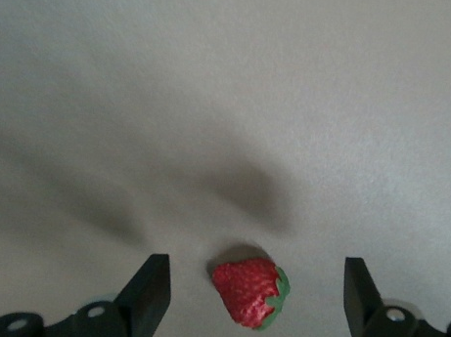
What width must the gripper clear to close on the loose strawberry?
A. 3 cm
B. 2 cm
A.
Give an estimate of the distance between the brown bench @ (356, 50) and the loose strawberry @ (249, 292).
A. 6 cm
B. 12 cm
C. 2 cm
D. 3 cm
B.
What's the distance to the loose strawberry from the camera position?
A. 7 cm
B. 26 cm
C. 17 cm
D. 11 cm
C.
